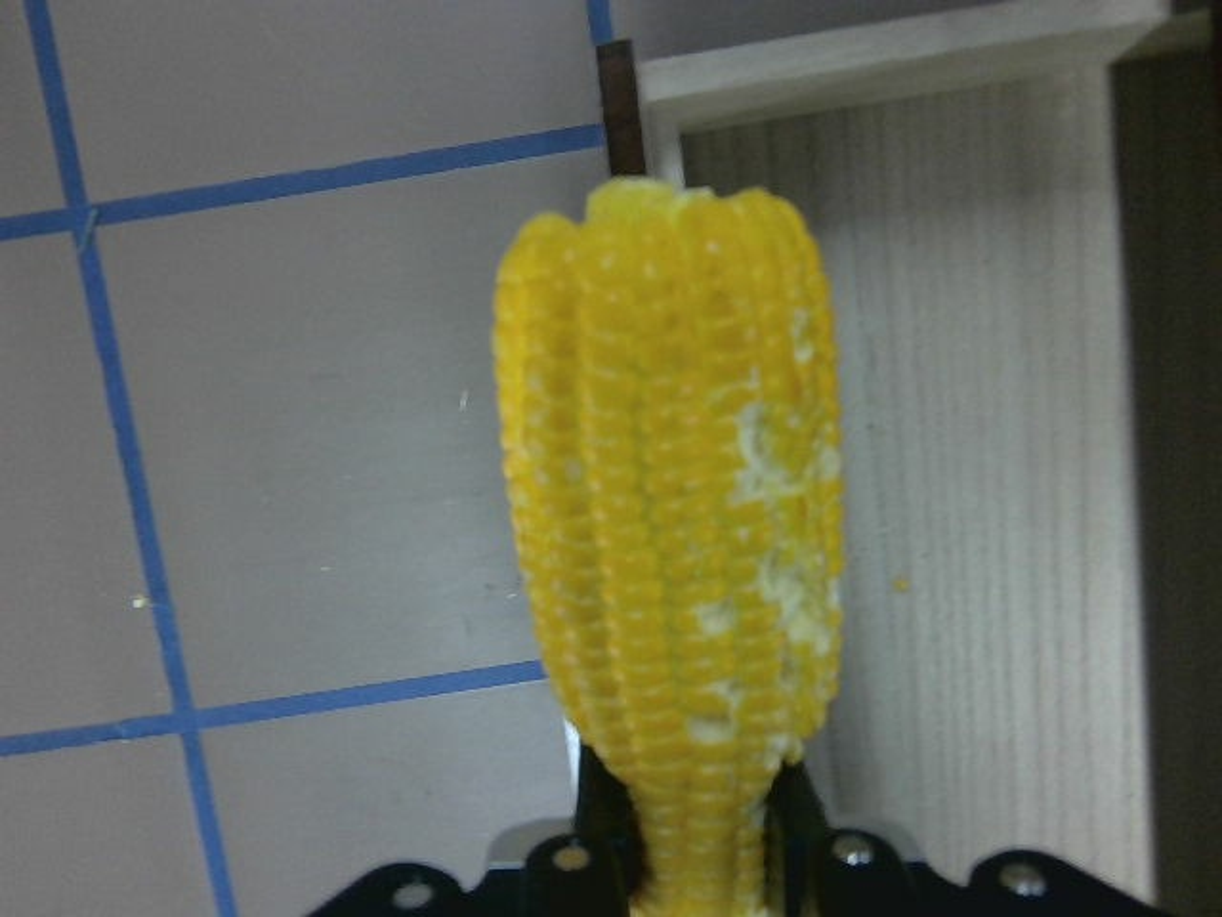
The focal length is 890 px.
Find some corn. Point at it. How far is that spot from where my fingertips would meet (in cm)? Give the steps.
Where the fingertips would meet: at (684, 779), depth ≈ 16.0 cm
Corn: at (663, 348), depth ≈ 11.4 cm
Ahead = object depth - fingertip depth = 11.4 - 16.0 = -4.6 cm
Right of the fingertips ≈ -0.6 cm
Down from the fingertips ≈ -7.2 cm
Total distance = √(ahead² + right² + down²) = √((-4.6)² + (-0.6)² + (-7.2)²) = 8.6 cm
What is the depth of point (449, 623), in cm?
42.6
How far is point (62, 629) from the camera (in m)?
0.42
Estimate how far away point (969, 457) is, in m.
0.32
